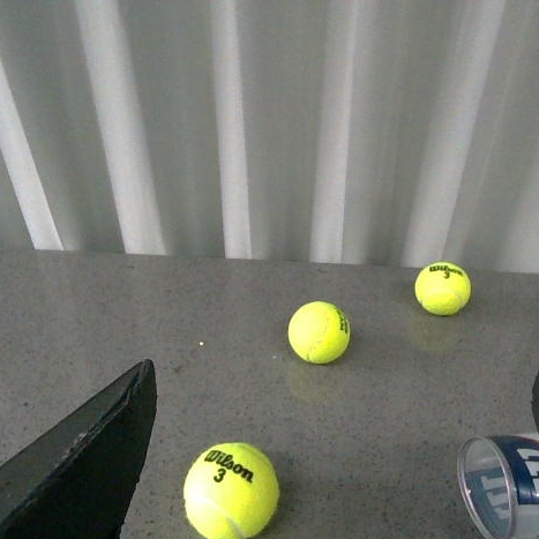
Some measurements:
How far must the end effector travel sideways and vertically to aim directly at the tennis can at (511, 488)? Right 131 mm / down 197 mm
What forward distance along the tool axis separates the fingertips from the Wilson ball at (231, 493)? ~120 mm
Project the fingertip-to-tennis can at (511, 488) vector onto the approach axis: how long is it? ~114 mm
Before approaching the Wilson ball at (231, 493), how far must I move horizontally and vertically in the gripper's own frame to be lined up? Left 54 mm / down 208 mm
